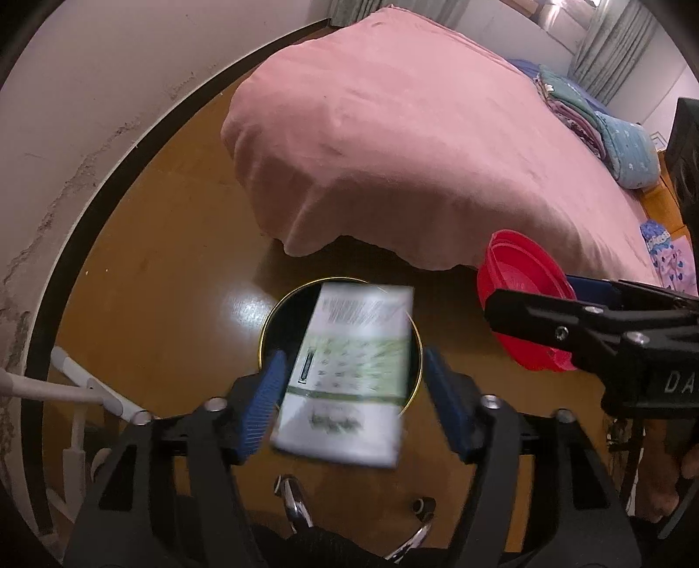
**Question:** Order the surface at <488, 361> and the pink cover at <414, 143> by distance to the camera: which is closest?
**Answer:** the pink cover at <414, 143>

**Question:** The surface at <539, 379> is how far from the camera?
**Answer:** roughly 69.6 cm

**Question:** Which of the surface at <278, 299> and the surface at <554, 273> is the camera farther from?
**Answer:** the surface at <278, 299>

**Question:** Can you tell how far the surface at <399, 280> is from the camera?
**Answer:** roughly 69.9 cm

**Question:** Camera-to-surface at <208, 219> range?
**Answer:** roughly 63.1 cm

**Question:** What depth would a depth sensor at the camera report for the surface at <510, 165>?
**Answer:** roughly 36.9 cm

